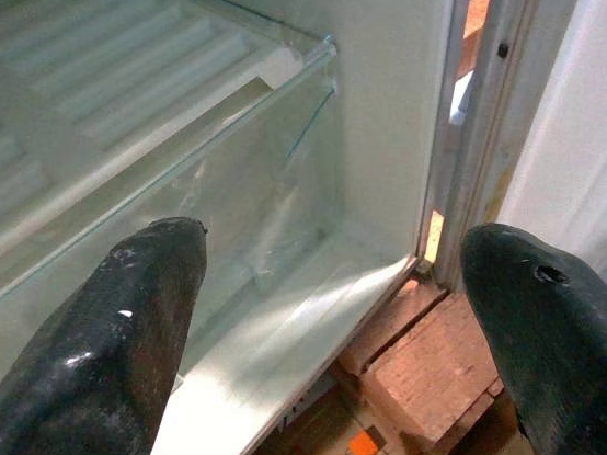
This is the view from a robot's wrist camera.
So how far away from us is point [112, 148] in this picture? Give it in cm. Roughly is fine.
Approximately 25 centimeters.
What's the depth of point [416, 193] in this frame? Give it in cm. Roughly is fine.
Close to 39 centimeters.
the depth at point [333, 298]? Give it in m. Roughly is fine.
About 0.46 meters from the camera.
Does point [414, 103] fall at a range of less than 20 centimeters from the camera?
No.
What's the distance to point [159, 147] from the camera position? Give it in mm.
256 millimeters from the camera.
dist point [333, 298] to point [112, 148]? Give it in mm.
280 millimeters or so.
